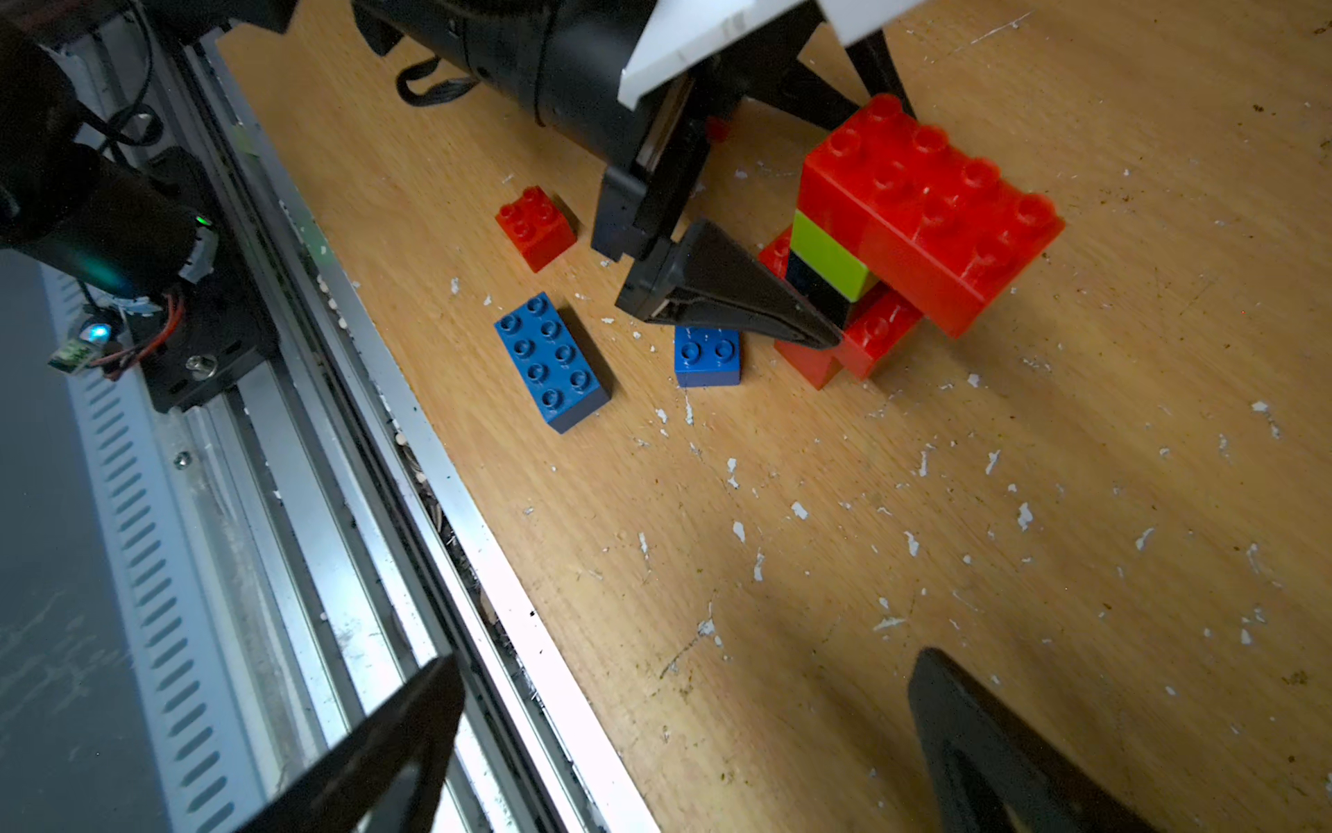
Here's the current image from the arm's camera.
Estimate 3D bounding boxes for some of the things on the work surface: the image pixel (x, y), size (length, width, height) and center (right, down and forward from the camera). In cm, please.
blue toy brick: [562, 385], [6.4, 3.1, 2.4], [-5.8, -2.5, 24.4] cm

